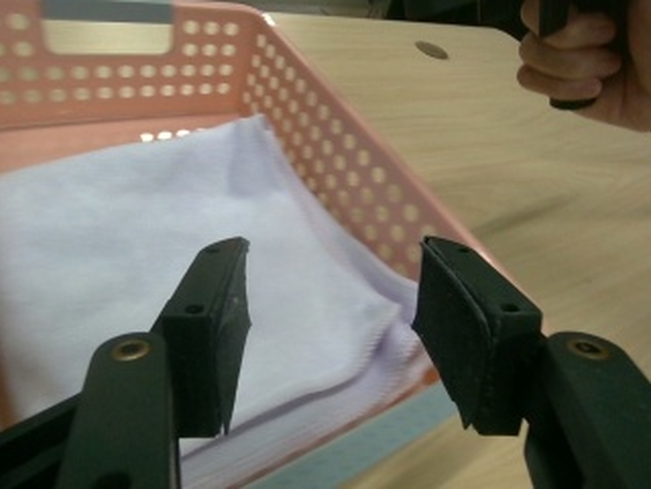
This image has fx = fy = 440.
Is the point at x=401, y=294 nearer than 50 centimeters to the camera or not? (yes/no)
Yes.
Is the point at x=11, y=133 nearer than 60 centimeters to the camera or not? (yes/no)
Yes.
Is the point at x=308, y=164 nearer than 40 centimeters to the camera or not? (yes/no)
Yes.
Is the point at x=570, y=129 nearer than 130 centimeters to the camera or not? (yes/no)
Yes.
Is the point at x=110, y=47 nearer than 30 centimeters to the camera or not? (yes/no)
No.
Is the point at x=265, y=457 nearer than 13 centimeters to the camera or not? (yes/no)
No.
